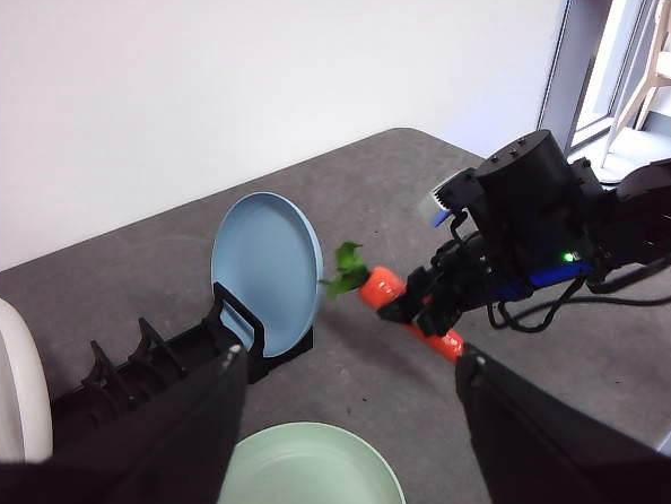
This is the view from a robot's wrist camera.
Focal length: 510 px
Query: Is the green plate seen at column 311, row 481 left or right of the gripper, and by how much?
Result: 42 millimetres to the left
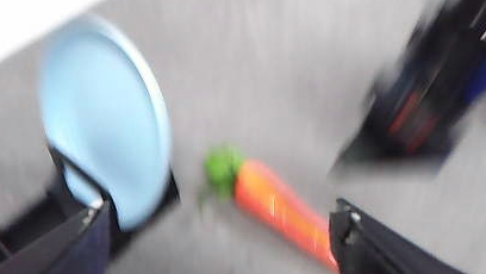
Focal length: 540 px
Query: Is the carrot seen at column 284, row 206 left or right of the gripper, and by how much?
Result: 61 millimetres to the right
